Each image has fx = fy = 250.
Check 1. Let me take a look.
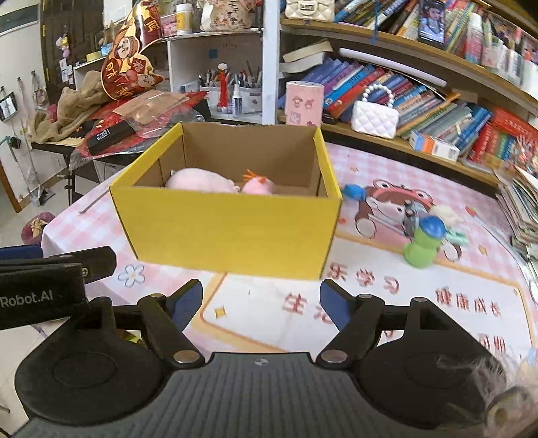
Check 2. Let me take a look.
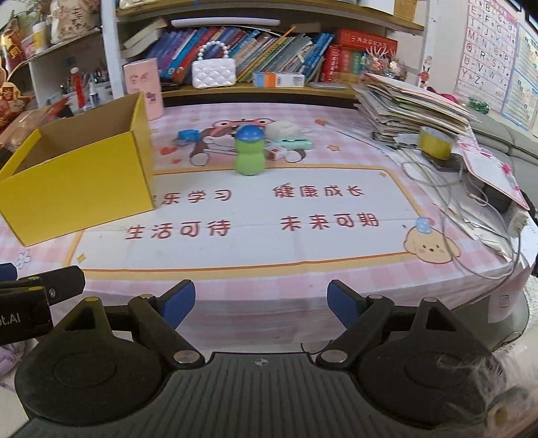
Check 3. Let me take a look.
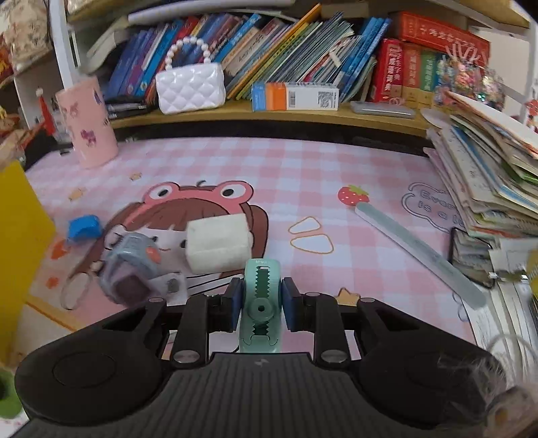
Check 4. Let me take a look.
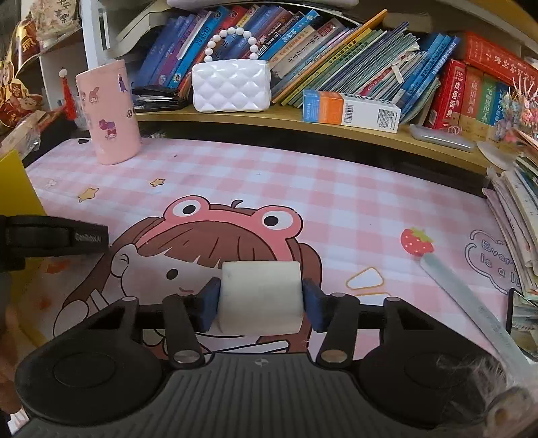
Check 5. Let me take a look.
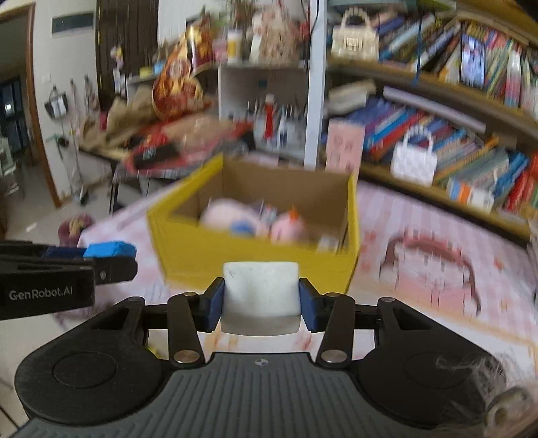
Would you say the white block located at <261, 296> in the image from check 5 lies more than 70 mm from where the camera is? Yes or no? Yes.
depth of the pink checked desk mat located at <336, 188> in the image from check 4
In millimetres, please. 284 mm.
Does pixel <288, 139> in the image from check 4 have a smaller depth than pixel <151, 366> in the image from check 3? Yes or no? No.
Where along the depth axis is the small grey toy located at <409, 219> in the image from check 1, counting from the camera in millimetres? 345 mm.
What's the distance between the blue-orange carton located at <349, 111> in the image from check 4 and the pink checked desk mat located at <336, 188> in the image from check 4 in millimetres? 131 mm.
